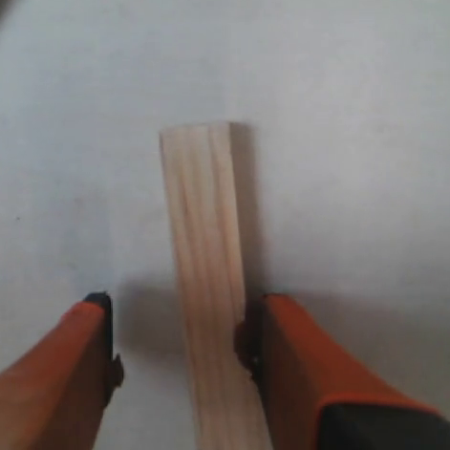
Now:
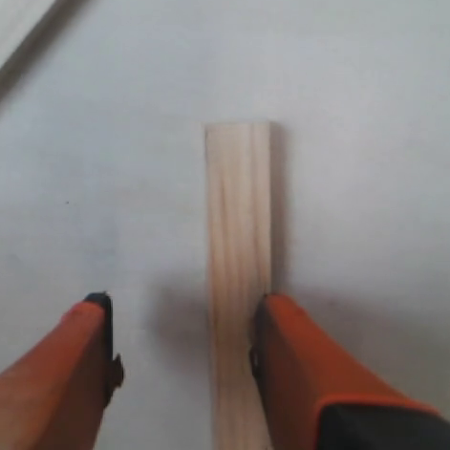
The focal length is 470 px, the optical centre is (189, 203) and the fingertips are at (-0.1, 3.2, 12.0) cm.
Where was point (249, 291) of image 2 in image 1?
[222, 294]
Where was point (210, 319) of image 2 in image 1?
[183, 323]
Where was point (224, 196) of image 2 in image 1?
[186, 202]
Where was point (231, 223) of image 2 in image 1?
[197, 229]
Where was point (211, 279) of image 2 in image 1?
[180, 284]
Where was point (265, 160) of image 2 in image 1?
[224, 164]
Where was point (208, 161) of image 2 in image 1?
[166, 168]
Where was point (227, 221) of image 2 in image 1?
[192, 227]
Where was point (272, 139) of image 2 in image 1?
[233, 142]
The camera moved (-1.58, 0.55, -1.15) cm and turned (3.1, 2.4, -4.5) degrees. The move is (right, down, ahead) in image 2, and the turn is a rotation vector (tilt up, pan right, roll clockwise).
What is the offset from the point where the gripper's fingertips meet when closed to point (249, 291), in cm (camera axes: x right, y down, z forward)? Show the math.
In image 1: (222, 294)
Lens distortion: small
Corrected for the turn = (222, 294) rotated by (-3.1, -2.4, 4.5) degrees = (194, 322)
Disparity in x = 194 - 249 = -55 px
Pixels from centre = 194 - 189 = 5 px
Depth = (focal length * move right - pixels from centre * move ahead) / disparity = (470 * (-1.58) - 5 * (-1.15)) / (-55) = (-742.6 - (-5.75)) / (-55) = -736.85 / (-55) = 13.4 cm
Right of the camera = (x - centre x) * depth / focal length = (249 - 189) * 13.4 / 470 = 1.7 cm
Down from the camera = (y - centre y) * depth / focal length = (291 - 203) * 13.4 / 470 = 2.5 cm
Offset = (right, down, depth) - fingertips = (1.7, 2.5, 13.4) - (-0.1, 3.2, 12.0) = (1.8, -0.7, 1.4) cm
Between the fingers? no
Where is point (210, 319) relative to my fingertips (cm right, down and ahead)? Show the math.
In image 1: (183, 323)
Lens distortion: small
Corrected for the turn = (183, 323) rotated by (-3.1, -2.4, 4.5) degrees = (152, 349)
Disparity in x = 152 - 210 = -58 px
Pixels from centre = 152 - 189 = -37 px
Depth = (focal length * move right - pixels from centre * move ahead) / disparity = (470 * (-1.58) - (-37) * (-1.15)) / (-58) = (-742.6 - 42.55) / (-58) = -785.15 / (-58) = 13.5 cm
Right of the camera = (x - centre x) * depth / focal length = (210 - 189) * 13.5 / 470 = 0.6 cm
Down from the camera = (y - centre y) * depth / focal length = (319 - 203) * 13.5 / 470 = 3.3 cm
Offset = (right, down, depth) - fingertips = (0.6, 3.3, 13.5) - (-0.1, 3.2, 12.0) = (0.7, 0.1, 1.5) cm
Between the fingers? maybe
